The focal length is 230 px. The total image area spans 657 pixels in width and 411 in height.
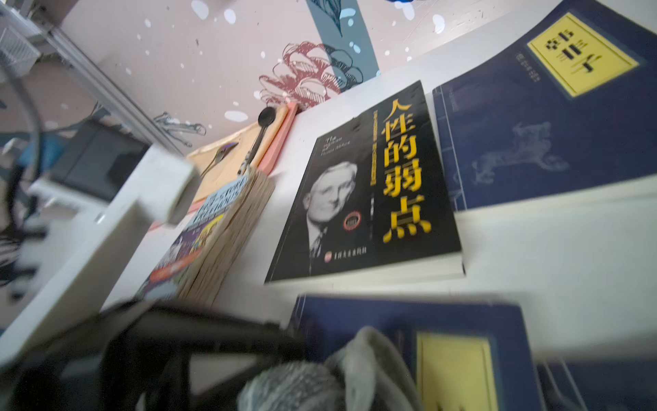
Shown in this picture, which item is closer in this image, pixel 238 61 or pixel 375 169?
pixel 375 169

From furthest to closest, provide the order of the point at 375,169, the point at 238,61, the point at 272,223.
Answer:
the point at 238,61 → the point at 272,223 → the point at 375,169

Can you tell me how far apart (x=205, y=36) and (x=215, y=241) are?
40.7 cm

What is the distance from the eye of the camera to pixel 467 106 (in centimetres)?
17.3

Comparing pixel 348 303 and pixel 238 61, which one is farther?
pixel 238 61

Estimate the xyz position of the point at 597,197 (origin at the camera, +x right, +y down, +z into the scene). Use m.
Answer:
(0.111, -0.006, 0.094)

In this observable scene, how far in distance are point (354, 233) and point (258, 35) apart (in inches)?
16.02

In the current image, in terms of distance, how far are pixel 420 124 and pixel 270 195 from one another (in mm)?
169

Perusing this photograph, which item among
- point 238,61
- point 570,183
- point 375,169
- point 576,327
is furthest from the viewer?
point 238,61

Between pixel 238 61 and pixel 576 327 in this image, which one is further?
pixel 238 61

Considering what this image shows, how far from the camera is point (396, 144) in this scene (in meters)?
0.18

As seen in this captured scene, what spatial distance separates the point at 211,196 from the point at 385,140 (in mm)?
211

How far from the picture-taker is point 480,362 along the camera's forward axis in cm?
7.8

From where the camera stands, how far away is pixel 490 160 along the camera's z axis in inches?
5.21

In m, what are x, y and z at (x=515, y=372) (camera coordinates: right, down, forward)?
(0.059, 0.046, 0.071)

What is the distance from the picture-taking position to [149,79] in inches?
20.60

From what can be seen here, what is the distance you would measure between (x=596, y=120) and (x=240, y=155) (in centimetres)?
41.9

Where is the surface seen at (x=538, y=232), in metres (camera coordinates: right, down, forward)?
(0.091, 0.008, 0.099)

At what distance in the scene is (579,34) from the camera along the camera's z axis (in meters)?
0.14

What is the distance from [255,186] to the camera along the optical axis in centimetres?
25.0

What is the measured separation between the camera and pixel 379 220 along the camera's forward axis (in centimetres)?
14.0

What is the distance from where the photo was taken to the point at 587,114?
115 millimetres

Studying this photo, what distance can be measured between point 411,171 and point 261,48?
390 millimetres
